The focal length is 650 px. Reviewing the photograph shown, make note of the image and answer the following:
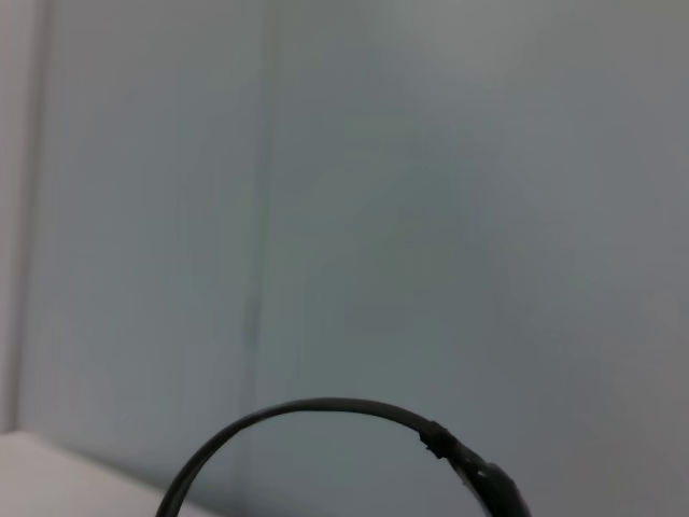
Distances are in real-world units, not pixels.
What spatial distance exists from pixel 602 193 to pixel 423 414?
209 millimetres

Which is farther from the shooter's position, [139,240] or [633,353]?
[139,240]

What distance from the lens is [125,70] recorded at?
72.7cm

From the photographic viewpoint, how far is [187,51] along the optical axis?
2.198 ft

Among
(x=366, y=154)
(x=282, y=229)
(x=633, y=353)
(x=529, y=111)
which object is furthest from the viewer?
(x=282, y=229)

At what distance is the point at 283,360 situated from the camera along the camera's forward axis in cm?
59.2

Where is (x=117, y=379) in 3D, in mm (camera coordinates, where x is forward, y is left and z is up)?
(727, 259, -133)

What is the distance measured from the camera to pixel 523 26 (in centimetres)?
44.5

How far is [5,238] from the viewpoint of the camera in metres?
0.795

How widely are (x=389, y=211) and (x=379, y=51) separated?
0.129 meters

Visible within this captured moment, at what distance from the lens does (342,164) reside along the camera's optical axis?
55.1cm

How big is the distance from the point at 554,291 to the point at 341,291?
0.186 m

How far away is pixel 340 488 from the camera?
1.809 ft

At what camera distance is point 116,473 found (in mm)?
692

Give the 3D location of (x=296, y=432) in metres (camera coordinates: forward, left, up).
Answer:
(0.583, 0.049, -0.154)

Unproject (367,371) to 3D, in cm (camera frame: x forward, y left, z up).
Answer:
(53.4, -1.3, -9.1)

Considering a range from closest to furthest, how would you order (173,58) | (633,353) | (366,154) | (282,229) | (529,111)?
1. (633,353)
2. (529,111)
3. (366,154)
4. (282,229)
5. (173,58)

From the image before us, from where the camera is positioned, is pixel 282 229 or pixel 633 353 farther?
pixel 282 229

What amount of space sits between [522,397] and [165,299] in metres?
0.397

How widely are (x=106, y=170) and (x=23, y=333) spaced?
24.9 cm

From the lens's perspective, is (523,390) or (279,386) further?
(279,386)

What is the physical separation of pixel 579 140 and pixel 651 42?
69 millimetres

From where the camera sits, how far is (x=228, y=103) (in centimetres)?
63.7
